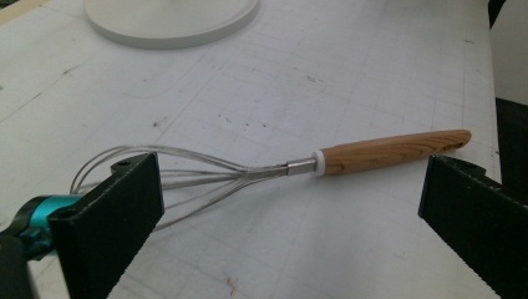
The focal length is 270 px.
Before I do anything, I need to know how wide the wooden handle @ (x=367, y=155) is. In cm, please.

1.8 cm, roughly.

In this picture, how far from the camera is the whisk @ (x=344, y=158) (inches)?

It's roughly 7.2 in from the lens.

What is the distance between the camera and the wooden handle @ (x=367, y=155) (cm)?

The wooden handle @ (x=367, y=155) sits about 18.5 cm away.

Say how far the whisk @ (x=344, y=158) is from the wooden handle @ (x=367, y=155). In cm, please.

Estimated: 1.8 cm.

